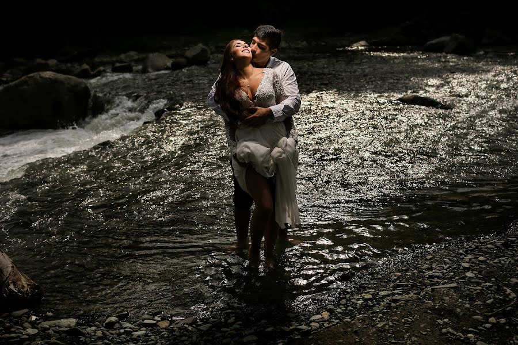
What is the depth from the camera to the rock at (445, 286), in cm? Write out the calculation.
Edge pixels: (430, 288), (457, 285)
Actual size across the view ≈ 23.0 cm
Apparent size = √((457 - 430)² + (288 - 285)²) = 27 px
Focal length ≈ 520 px
Distance from the camera = focal length × actual size / apparent size = 520 × 23.0 / 27 = 443.0 cm
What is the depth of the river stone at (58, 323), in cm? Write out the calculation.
Edge pixels: (39, 324), (77, 322)
Actual size across the view ≈ 30.7 cm
Apparent size = √((77 - 39)² + (324 - 322)²) = 38 px
Distance from the camera = focal length × actual size / apparent size = 520 × 30.7 / 38 = 420.1 cm
